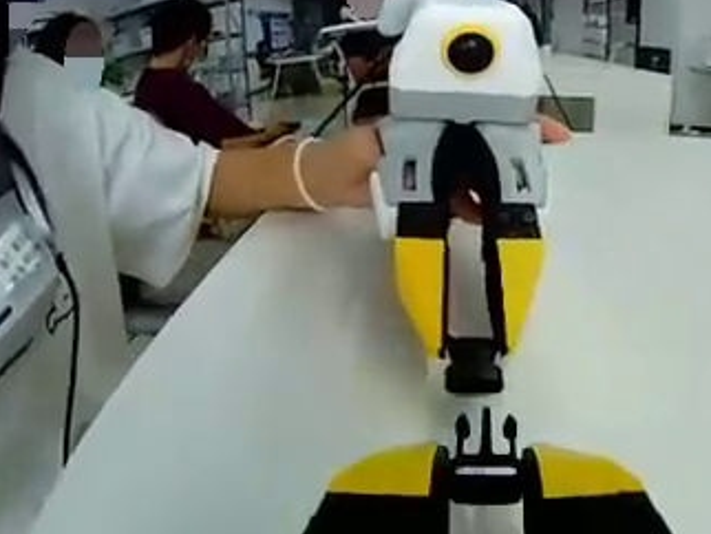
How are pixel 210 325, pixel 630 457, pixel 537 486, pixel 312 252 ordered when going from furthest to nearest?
1. pixel 312 252
2. pixel 210 325
3. pixel 630 457
4. pixel 537 486

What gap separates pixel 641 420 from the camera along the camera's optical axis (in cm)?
14.8

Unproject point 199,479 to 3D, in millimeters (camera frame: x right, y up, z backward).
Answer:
(-65, -80, -161)

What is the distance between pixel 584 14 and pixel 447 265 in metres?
5.929

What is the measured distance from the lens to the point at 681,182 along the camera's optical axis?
1.240ft

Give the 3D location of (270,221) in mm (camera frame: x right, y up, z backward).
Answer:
(-75, 38, -399)

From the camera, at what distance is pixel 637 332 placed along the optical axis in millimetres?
195

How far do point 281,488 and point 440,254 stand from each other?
0.110 metres

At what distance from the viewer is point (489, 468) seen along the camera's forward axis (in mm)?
119

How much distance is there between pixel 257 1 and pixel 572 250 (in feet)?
21.752

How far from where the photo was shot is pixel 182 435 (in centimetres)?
18.3

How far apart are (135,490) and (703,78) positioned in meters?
4.996

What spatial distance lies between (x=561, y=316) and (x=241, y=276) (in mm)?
204

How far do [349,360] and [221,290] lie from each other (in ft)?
0.393

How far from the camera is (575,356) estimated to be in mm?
190

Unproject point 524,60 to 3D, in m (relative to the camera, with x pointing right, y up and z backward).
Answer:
(0.075, 0.099, -0.194)

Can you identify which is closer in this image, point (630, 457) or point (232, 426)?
point (630, 457)

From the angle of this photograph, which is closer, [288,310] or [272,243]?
[288,310]

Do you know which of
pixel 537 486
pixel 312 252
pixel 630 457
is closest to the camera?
pixel 537 486

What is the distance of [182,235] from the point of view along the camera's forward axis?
1.334 feet

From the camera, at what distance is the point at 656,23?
367.8 cm

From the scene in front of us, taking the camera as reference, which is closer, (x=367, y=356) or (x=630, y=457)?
(x=630, y=457)

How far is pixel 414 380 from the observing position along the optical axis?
0.647ft
